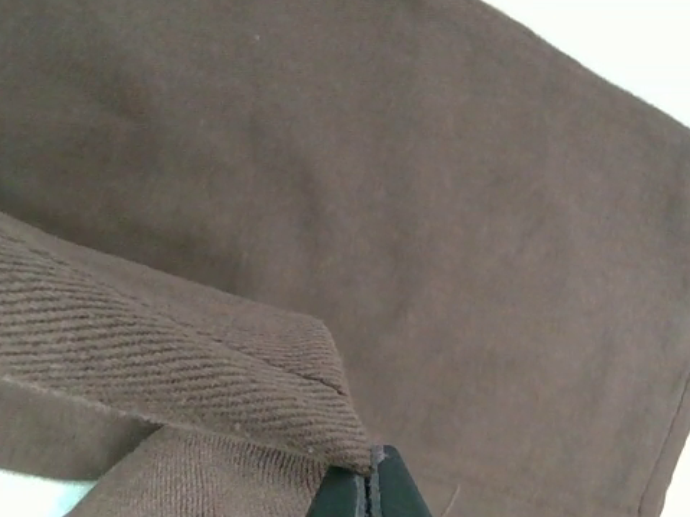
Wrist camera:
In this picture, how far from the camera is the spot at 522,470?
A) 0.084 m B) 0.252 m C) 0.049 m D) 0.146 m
B
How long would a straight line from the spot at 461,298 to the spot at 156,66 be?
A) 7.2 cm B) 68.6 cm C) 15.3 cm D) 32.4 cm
C
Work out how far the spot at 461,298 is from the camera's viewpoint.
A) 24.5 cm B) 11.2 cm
A
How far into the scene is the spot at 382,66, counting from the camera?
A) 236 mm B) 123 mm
A
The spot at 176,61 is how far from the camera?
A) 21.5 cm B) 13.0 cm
A
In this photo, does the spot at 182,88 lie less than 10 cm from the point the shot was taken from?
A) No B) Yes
A
